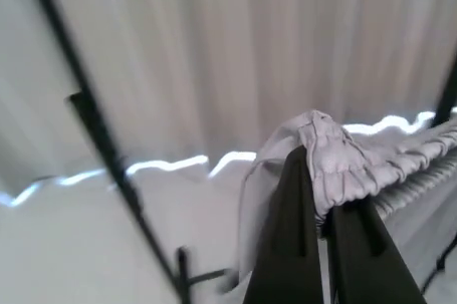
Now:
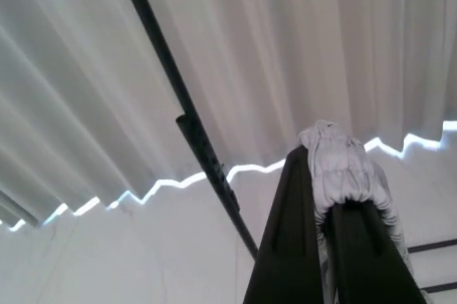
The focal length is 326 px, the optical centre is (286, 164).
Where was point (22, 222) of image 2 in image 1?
out of view
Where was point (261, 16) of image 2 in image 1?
[169, 1]
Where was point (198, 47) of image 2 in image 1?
[93, 26]
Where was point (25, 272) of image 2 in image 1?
out of view
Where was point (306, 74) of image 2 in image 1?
[216, 68]
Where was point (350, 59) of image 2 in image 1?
[259, 57]
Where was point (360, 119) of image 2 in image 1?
[268, 117]
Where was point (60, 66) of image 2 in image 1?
out of view
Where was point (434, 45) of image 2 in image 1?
[335, 51]
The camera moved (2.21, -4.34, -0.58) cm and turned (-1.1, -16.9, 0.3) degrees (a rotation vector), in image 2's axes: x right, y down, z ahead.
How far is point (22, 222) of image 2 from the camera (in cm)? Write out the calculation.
In image 1: out of view, so can't triangulate
Depth by eye ~ 153.8 cm
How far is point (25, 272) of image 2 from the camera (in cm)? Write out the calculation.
In image 1: out of view, so can't triangulate
Depth by eye ~ 135.1 cm
